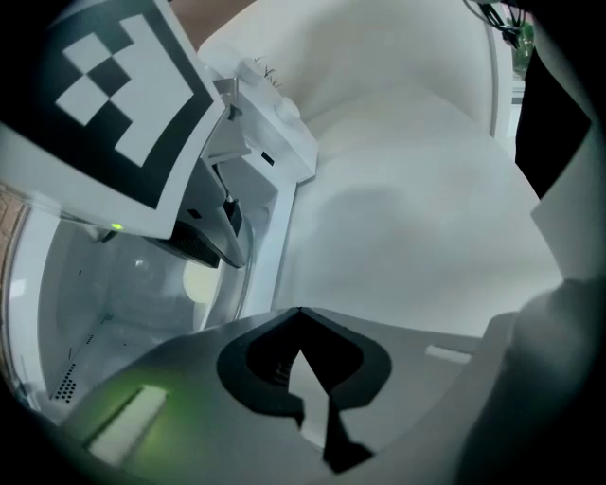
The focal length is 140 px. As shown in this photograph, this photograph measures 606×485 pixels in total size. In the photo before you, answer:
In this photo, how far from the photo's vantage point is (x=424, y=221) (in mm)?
112

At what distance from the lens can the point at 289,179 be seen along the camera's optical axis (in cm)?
20.4

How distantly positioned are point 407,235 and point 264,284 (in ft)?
0.502

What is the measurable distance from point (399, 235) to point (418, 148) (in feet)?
0.461

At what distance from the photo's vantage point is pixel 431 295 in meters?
0.086

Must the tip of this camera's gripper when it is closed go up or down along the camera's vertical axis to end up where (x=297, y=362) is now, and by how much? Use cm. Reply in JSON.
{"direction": "down", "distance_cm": 6.4}

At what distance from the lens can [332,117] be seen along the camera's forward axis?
0.328 metres

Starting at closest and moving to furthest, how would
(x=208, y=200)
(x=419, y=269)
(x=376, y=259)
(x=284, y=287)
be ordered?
(x=208, y=200)
(x=419, y=269)
(x=376, y=259)
(x=284, y=287)

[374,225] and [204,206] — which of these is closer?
[204,206]

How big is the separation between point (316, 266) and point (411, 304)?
100mm

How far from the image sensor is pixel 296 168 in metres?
0.195

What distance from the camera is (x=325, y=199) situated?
0.196m

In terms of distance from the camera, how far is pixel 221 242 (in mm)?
83

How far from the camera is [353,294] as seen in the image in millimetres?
124

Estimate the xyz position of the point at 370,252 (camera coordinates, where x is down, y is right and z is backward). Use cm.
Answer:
(1.0, 6.5, -13.2)

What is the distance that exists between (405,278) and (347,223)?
3.35 inches

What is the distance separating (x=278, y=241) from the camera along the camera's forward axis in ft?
0.577

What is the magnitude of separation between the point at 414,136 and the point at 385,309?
9.50 inches

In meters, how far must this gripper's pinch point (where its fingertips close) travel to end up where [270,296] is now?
0.061

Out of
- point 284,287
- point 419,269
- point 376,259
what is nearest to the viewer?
point 419,269

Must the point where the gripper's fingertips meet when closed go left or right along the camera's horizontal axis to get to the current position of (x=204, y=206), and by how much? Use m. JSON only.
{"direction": "left", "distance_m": 0.055}

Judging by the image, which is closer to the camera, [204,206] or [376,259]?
[204,206]

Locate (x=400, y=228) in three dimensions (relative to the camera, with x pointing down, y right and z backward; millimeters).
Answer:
(-13, 94, -124)

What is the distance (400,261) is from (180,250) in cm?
19.1

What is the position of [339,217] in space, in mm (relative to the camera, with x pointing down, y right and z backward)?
(-30, 44, -171)

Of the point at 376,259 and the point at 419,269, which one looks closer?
the point at 419,269

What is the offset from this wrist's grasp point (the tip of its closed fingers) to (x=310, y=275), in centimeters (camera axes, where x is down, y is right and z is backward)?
(-1.6, -0.1, -4.9)
